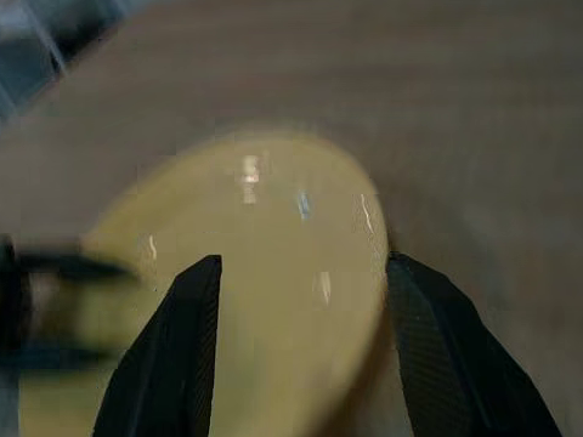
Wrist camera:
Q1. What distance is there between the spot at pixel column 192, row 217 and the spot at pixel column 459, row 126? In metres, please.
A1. About 0.167 metres, straight-line.

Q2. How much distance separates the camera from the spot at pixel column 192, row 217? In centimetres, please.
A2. The depth is 30.7 centimetres.

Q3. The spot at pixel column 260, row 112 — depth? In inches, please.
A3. Roughly 15.6 inches from the viewpoint.

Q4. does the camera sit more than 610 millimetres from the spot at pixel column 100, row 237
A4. No

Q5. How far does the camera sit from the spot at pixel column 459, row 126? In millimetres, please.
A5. Roughly 287 millimetres.

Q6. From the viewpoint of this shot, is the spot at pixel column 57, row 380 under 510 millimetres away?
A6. Yes

